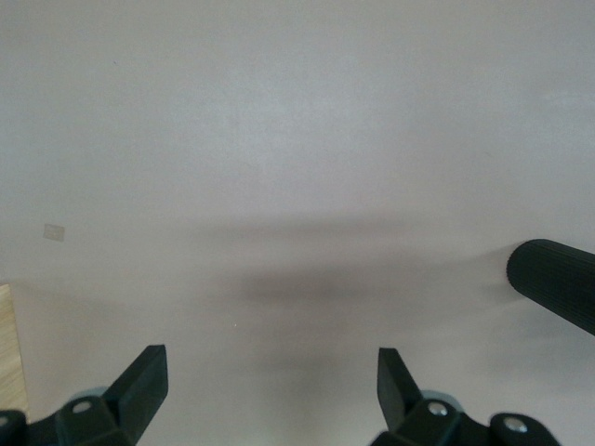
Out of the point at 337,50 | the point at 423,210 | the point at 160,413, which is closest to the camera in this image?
the point at 337,50

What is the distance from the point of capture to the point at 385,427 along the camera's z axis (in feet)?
1.973

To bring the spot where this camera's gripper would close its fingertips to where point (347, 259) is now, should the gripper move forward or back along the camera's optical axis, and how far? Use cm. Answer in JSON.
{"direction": "forward", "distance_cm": 38.9}

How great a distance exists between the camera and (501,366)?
0.592 m

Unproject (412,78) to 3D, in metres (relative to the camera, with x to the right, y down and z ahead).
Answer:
(0.161, -0.209, 0.513)

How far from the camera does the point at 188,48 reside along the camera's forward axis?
494 mm

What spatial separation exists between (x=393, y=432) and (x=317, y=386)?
536mm

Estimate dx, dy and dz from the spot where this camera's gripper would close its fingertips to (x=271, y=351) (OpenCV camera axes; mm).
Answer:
(-35, 143, 409)

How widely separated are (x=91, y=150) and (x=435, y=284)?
0.553 m

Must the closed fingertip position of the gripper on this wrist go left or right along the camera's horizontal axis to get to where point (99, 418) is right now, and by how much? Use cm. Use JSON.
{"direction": "left", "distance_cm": 4.8}

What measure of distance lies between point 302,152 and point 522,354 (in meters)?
0.489

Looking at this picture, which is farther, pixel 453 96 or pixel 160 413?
pixel 160 413

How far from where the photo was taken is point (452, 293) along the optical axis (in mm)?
568

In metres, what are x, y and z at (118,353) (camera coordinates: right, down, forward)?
(-0.286, 0.204, 0.564)

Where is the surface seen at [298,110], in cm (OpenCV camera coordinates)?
(-0.1, -16.4, 51.4)

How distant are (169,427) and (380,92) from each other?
24.63 inches

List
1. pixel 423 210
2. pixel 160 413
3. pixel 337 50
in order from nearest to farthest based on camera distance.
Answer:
pixel 337 50 → pixel 423 210 → pixel 160 413

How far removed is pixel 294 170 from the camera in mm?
528

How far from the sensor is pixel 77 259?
1.761 ft

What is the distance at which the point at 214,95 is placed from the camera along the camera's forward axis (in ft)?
1.660

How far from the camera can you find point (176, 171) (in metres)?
0.521

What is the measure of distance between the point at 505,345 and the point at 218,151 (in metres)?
0.552

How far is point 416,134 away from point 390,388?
461 millimetres

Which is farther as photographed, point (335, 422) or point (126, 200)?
point (335, 422)

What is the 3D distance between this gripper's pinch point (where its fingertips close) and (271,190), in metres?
0.385

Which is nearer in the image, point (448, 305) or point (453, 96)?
point (453, 96)

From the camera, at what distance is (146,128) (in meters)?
0.510
